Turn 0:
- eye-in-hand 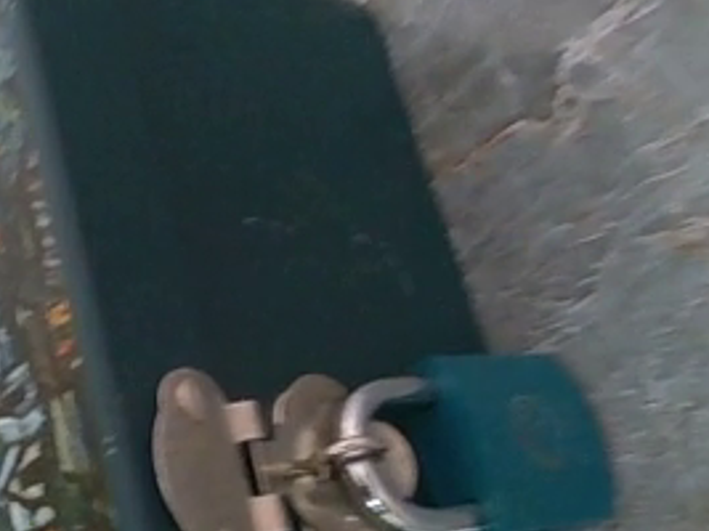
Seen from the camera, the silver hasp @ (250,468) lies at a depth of eleven centimetres.
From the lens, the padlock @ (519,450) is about fourteen centimetres away.
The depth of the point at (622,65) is fifteen centimetres.
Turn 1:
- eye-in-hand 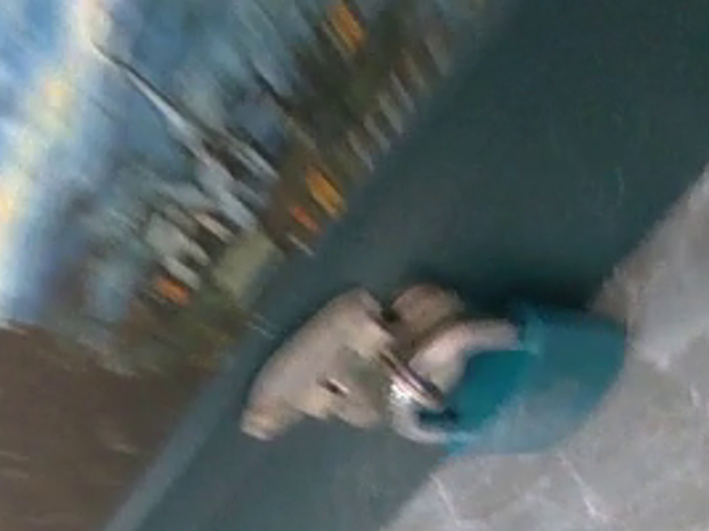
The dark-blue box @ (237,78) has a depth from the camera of twelve centimetres.
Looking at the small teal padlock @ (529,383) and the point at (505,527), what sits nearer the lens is the small teal padlock @ (529,383).
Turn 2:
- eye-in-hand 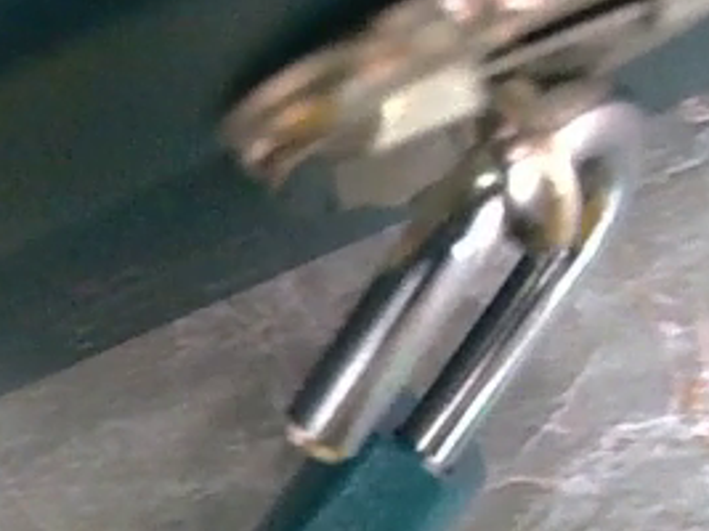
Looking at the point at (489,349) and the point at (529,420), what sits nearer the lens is the point at (489,349).
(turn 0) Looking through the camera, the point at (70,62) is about twelve centimetres away.
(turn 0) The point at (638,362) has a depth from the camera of fifteen centimetres.
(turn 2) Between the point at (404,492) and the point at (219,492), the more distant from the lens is the point at (219,492).
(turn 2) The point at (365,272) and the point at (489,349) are three centimetres apart.
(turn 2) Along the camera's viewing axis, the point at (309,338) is nine centimetres out.
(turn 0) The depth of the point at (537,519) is thirteen centimetres.
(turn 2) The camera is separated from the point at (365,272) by ten centimetres.
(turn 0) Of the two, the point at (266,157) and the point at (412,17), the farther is the point at (412,17).
